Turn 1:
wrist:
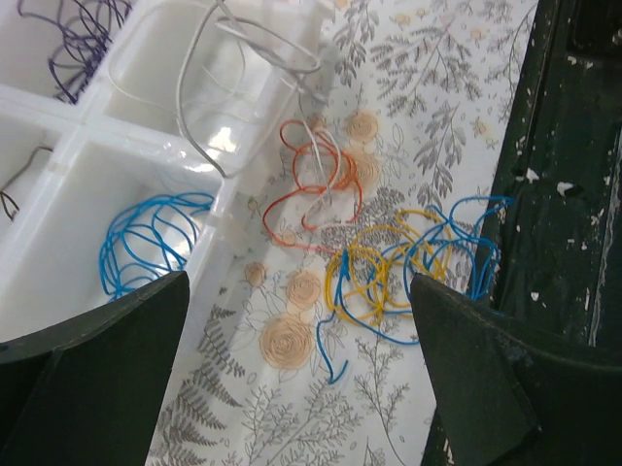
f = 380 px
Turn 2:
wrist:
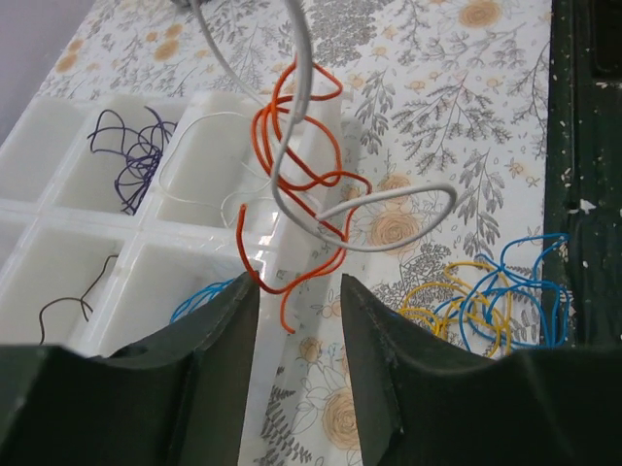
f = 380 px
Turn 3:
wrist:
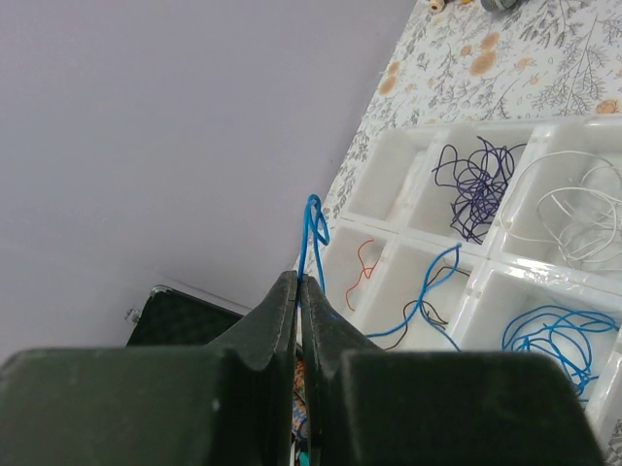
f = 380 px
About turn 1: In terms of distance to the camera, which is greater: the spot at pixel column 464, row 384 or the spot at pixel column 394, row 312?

the spot at pixel column 394, row 312

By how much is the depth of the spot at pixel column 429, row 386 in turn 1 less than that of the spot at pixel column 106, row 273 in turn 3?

12.9 inches

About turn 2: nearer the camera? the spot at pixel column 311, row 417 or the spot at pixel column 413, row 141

the spot at pixel column 311, row 417

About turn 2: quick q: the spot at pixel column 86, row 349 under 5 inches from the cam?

nope

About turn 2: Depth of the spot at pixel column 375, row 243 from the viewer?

12.5 inches

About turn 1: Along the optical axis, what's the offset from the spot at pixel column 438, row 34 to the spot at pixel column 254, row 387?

-2.7 inches

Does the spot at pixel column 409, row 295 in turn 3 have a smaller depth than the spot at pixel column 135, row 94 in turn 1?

nope

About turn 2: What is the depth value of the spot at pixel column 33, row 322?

13.1 inches

